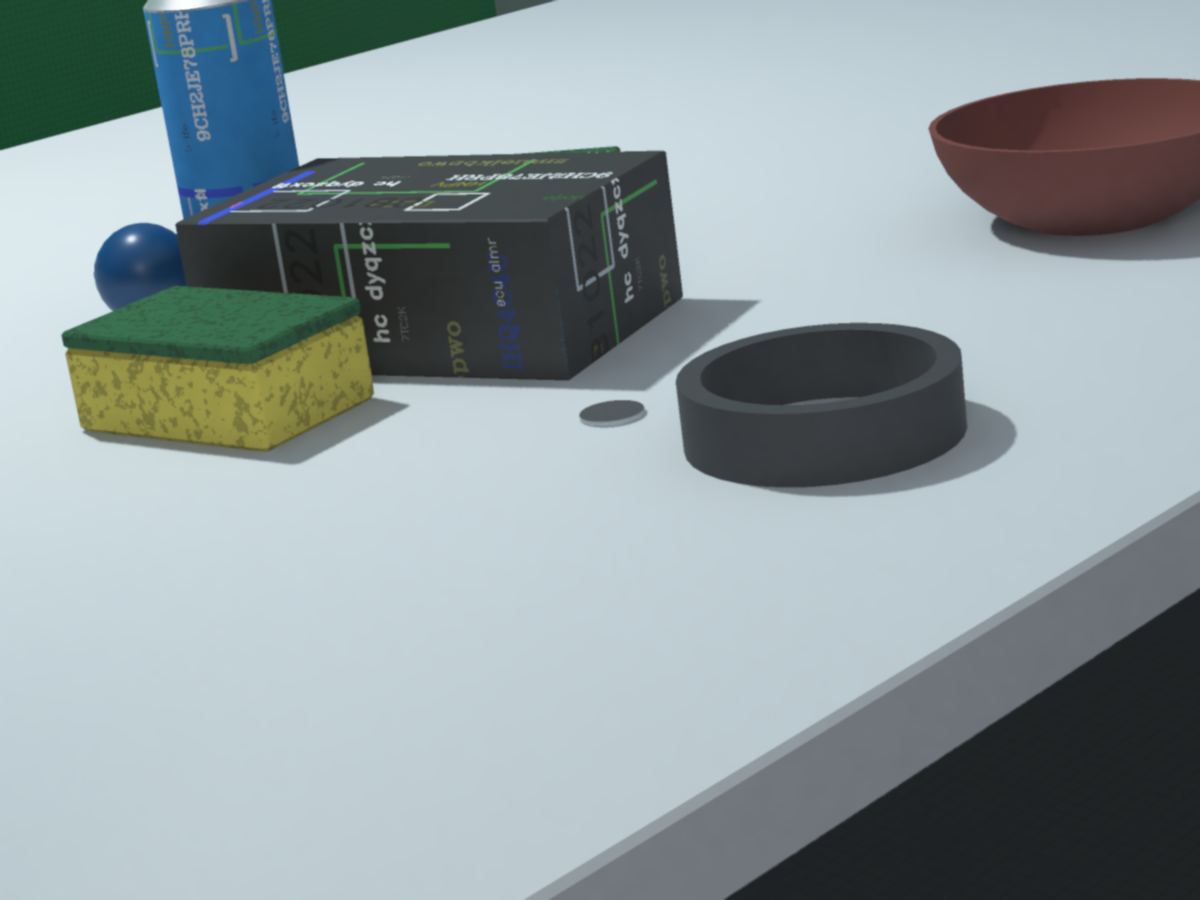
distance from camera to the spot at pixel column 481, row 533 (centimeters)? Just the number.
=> 71.1
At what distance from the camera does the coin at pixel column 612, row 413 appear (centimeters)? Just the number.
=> 79.8
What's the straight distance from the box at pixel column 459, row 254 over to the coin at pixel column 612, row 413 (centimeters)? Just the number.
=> 9.4
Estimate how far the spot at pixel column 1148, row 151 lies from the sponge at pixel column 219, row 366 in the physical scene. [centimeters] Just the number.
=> 36.3
